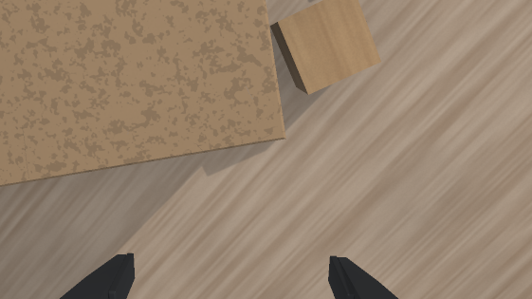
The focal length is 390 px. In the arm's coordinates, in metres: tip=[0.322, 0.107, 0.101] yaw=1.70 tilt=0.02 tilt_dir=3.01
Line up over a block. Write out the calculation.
Block: pixel (326, 42)
Spot straight below the gripper: (232, 197)
Gap right in the picture ≈ 0.038 m
Gap up in the picture ≈ 0.080 m
Picture right, in the arm's axes = (cos(yaw), sin(yaw)) = (cos(1.70), sin(1.70)) = (-0.129, 0.992)
Picture up, in the arm's axes = (-sin(yaw), cos(yaw)) = (-0.992, -0.129)
Move = gap right × picture right + gap up × picture up = 0.038 × (-0.129, 0.992) + 0.080 × (-0.992, -0.129) = (-0.084, 0.027) m
Target = tip + move = (0.322, 0.107) + (-0.084, 0.027) = (0.238, 0.134) m
Length of the move = √((-0.084)² + 0.027²) = 0.088 m
Lined up already (within 0.02 m)? 0.088 ≥ 0.02, so no
